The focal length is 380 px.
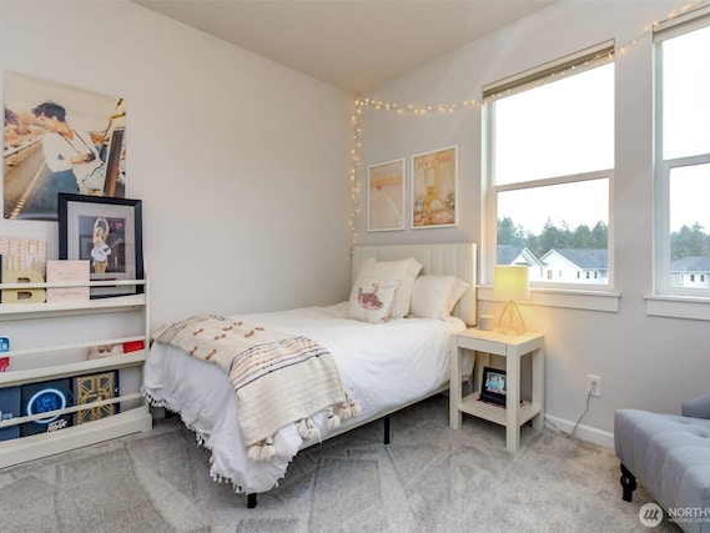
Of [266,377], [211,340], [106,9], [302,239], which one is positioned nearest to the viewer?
[266,377]

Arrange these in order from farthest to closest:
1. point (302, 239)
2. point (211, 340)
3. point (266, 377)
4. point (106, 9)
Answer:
point (302, 239) → point (106, 9) → point (211, 340) → point (266, 377)

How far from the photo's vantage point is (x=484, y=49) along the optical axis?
2804 mm

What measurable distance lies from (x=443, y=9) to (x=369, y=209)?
1.71 metres

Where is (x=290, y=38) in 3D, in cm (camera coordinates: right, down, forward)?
(-50, -175, 287)

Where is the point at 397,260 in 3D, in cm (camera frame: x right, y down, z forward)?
(37, -5, 324)

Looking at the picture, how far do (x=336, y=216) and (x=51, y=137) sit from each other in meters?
2.21

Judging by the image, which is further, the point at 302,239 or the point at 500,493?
the point at 302,239

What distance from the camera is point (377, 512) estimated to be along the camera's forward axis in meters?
1.60

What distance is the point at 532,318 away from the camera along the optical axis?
2531mm

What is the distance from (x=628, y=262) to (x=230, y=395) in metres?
2.24

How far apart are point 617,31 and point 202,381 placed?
118 inches

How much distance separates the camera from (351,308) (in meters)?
2.75

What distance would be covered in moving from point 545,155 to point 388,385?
1873 millimetres

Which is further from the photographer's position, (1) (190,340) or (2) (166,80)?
(2) (166,80)

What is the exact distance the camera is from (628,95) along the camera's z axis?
7.05ft

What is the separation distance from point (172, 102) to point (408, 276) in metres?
2.10

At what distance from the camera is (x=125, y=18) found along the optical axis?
8.05 ft

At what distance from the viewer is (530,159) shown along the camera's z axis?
2.65 meters

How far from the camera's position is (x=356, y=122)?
3858 mm

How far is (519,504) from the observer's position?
1.66m

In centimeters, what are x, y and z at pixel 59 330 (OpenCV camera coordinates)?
(-175, 38, 222)
